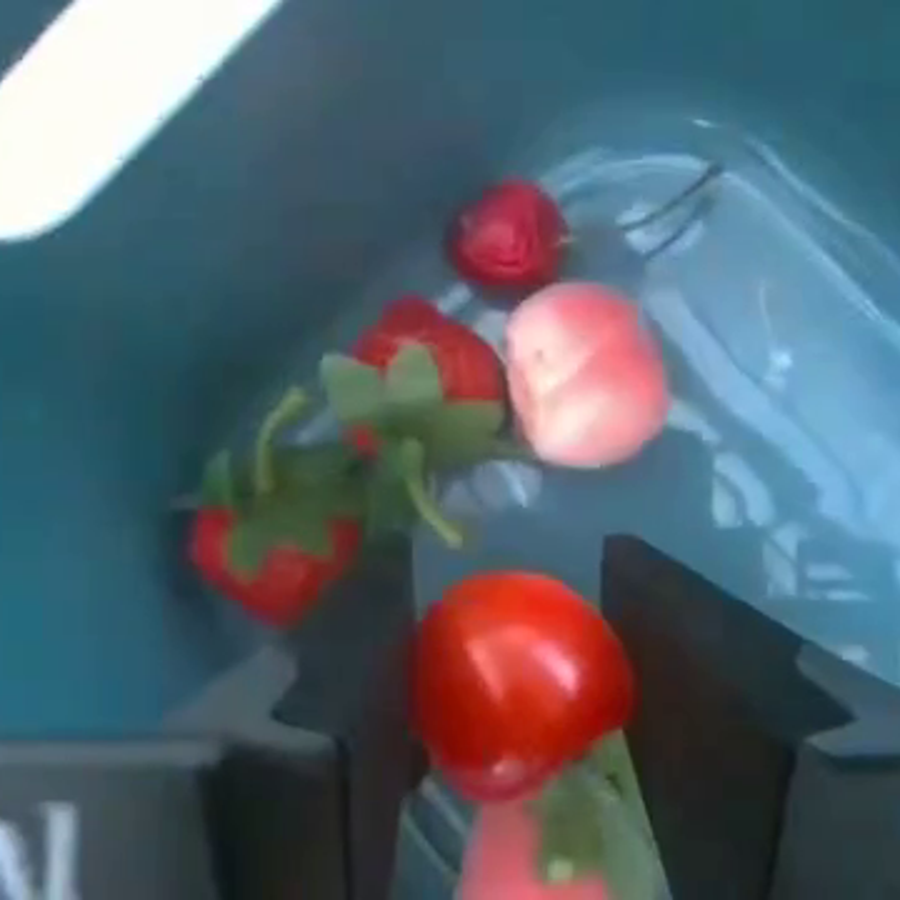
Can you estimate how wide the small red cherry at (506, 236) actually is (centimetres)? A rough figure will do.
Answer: 2
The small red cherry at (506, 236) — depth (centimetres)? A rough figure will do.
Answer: 15
